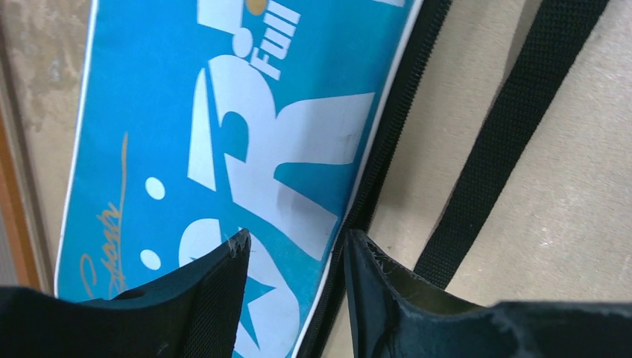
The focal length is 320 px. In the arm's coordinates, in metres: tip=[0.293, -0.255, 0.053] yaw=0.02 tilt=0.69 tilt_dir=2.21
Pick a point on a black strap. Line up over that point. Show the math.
Black strap: at (567, 18)
Going straight down, the gripper lands at: (324, 219)
Error right in the picture ~ 0.091 m
Error up in the picture ~ 0.091 m
Picture right, in the arm's axes = (cos(yaw), sin(yaw)) = (cos(0.02), sin(0.02)) = (1.000, 0.020)
Picture up, in the arm's axes = (-sin(yaw), cos(yaw)) = (-0.020, 1.000)
Move = error right * picture right + error up * picture up = 0.091 * (1.000, 0.020) + 0.091 * (-0.020, 1.000) = (0.089, 0.093) m
New position = tip + move = (0.293, -0.255) + (0.089, 0.093) = (0.382, -0.162) m
Length of the move = sqrt(0.089**2 + 0.093**2) = 0.129 m
Lined up before moving (within 0.02 m)? 0.129 >= 0.02, so no
